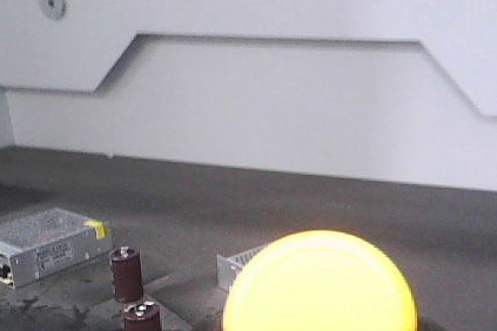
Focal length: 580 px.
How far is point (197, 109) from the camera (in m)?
1.096
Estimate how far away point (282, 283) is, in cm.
11.7
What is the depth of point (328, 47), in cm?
98.2
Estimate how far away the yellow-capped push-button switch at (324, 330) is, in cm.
11.1
